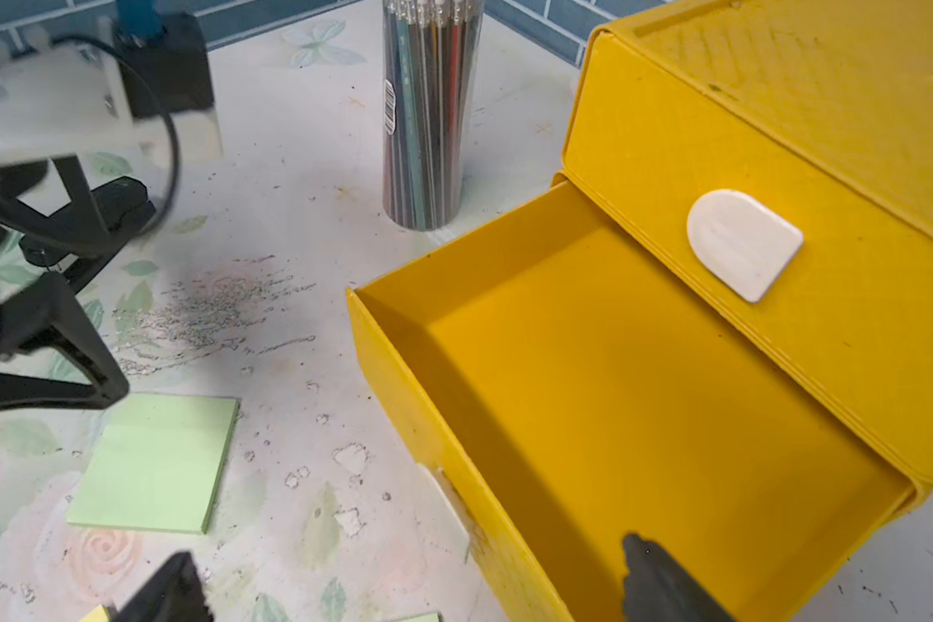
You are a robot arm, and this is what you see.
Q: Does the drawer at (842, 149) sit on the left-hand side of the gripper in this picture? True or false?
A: False.
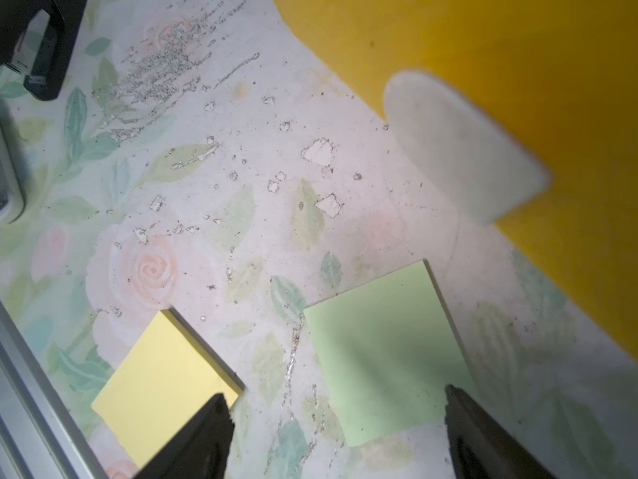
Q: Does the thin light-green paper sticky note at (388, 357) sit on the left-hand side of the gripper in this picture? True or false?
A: False.
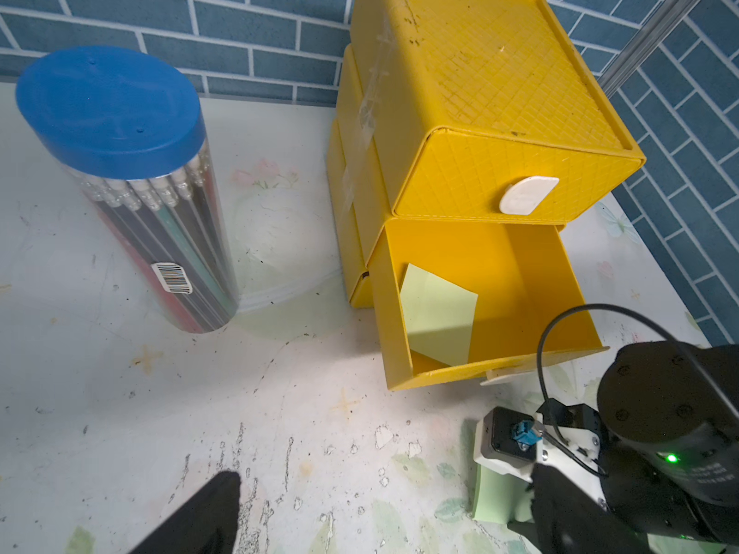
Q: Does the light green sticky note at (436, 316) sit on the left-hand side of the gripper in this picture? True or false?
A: False.
